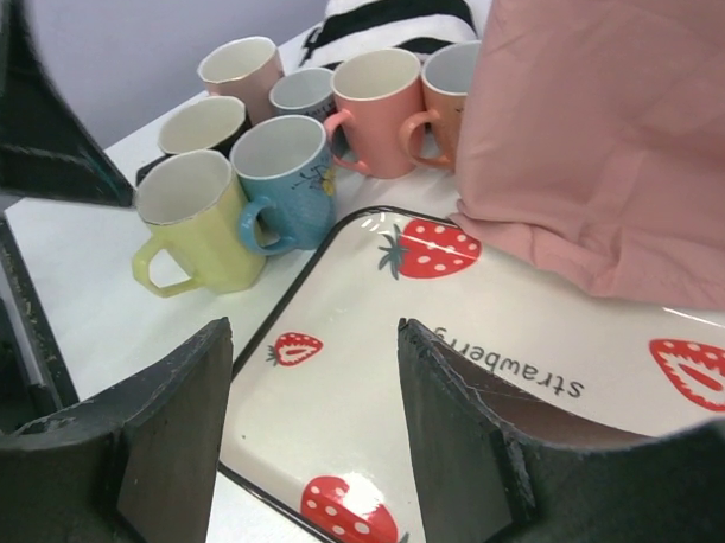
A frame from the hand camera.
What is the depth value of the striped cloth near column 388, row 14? about 0.617 meters
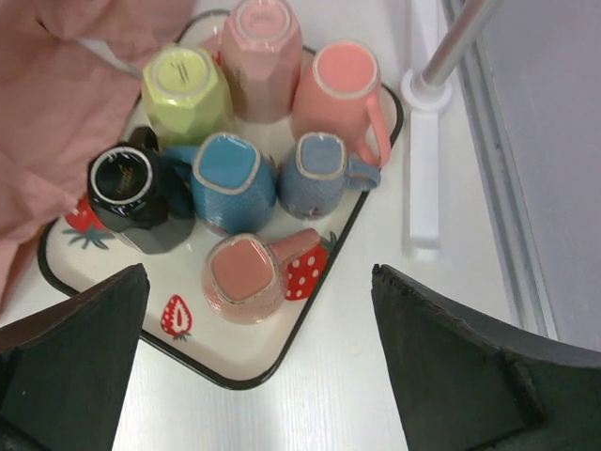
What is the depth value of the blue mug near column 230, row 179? about 0.317 meters
